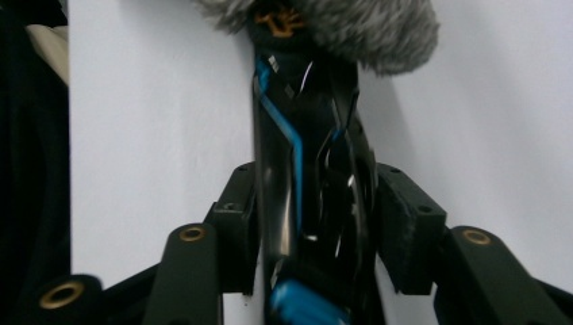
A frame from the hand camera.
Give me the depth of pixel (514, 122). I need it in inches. 5.5 in
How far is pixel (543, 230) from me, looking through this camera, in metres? 0.125 m
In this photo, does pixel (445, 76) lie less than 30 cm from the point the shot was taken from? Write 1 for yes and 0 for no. 1
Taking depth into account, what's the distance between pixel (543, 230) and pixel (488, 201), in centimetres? 2.5 cm
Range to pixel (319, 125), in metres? 0.075 m
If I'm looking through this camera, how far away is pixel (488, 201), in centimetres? 12.9 cm
